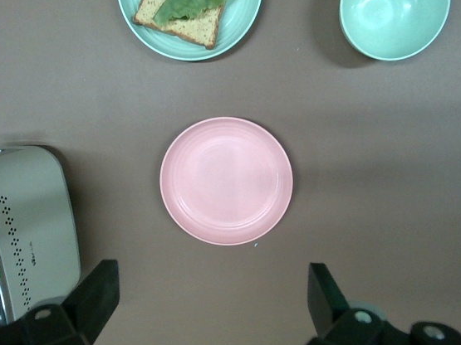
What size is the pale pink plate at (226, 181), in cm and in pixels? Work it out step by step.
True size ≈ 20.3 cm
Edges: (159, 181), (293, 181)
Size in pixels = 293 - 159 = 134 px
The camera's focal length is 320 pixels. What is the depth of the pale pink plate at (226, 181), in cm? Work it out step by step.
Distance from the camera = focal length * true size / size in pixels = 320 * 20.3 / 134 = 48.5 cm
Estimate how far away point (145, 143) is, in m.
0.498
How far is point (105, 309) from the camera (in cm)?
13.6
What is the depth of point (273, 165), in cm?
49.1
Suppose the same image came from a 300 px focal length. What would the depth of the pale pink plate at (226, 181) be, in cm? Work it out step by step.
Distance from the camera = focal length * true size / size in pixels = 300 * 20.3 / 134 = 45.4 cm
